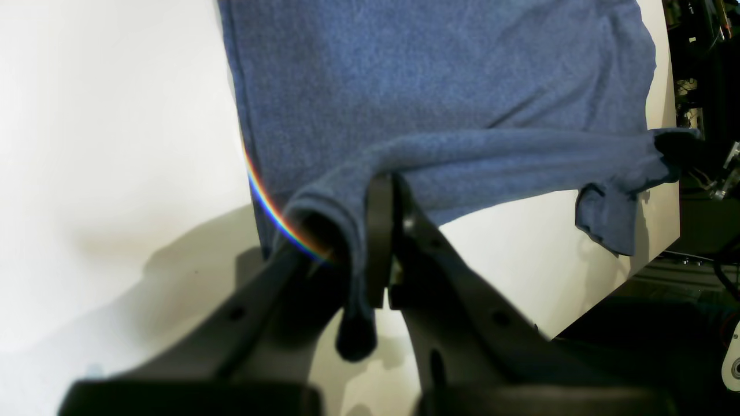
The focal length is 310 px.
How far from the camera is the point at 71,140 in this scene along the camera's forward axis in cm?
12.8

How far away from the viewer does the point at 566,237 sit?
1.168ft

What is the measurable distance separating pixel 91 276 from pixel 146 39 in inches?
4.24

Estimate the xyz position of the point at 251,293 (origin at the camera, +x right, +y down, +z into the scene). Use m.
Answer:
(-0.028, 0.018, 0.070)

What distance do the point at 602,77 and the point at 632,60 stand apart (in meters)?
0.102

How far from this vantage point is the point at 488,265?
0.278 metres

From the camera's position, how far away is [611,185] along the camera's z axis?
0.384 m

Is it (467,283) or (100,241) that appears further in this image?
(100,241)

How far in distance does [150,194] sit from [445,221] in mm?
176

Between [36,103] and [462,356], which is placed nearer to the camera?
[462,356]

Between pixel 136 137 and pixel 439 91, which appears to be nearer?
pixel 136 137

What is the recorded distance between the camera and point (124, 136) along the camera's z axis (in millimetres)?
137

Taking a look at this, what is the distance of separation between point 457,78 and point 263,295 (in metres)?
0.236

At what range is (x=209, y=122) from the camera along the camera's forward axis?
155mm

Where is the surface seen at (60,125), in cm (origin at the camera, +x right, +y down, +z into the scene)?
(-12.9, -3.5, 12.6)

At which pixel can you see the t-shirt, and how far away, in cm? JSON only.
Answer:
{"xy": [440, 97], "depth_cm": 24.0}

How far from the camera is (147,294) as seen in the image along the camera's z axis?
0.144 metres

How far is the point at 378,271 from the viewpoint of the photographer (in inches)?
3.85

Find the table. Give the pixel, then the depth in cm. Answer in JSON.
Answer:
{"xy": [104, 127], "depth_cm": 13.4}
